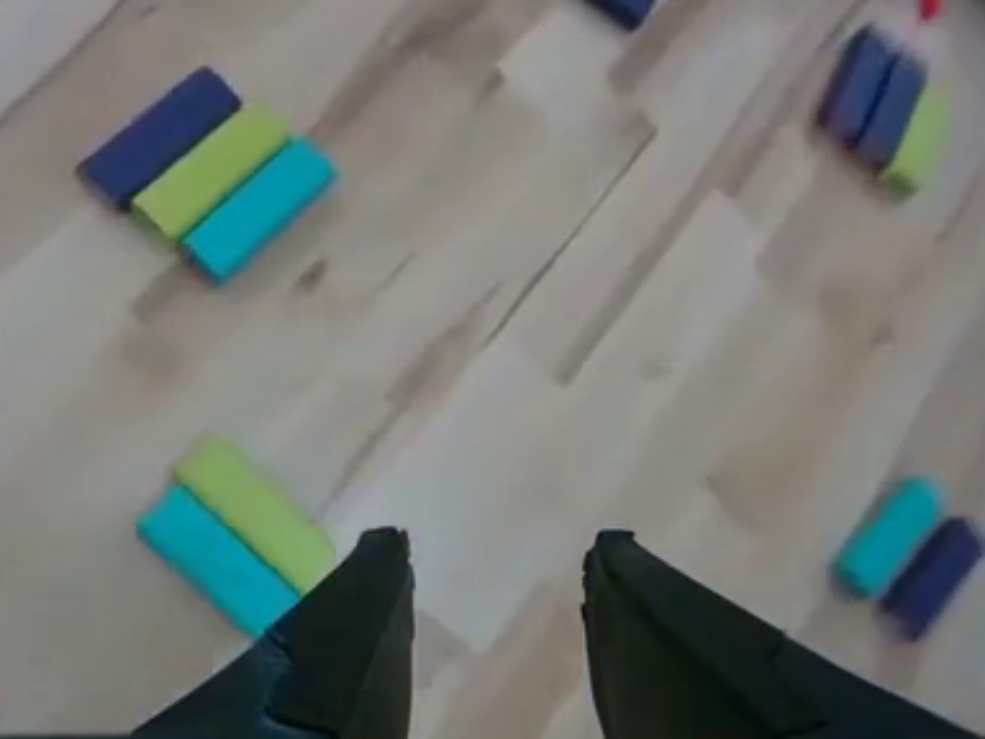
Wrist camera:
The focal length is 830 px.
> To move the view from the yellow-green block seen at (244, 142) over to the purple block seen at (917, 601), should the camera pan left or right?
Right
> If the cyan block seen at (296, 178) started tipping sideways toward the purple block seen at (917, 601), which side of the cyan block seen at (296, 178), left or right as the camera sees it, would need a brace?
Right
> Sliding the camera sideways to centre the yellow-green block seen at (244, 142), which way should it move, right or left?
Left
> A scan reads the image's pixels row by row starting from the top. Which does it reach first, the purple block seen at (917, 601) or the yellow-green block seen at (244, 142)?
The yellow-green block
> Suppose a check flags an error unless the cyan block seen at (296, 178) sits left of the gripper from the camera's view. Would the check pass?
Yes
